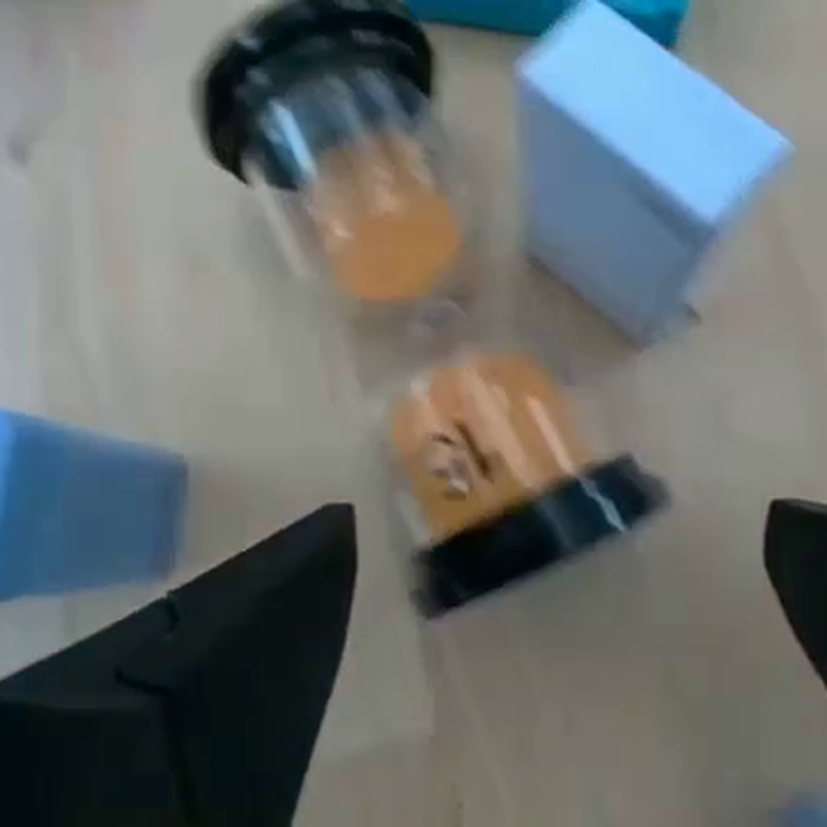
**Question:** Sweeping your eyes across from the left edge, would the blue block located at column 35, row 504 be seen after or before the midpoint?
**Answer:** before

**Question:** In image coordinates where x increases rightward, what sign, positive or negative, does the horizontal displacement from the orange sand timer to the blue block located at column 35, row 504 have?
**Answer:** negative

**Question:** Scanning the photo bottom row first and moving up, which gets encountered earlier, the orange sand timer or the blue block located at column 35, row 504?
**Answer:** the blue block

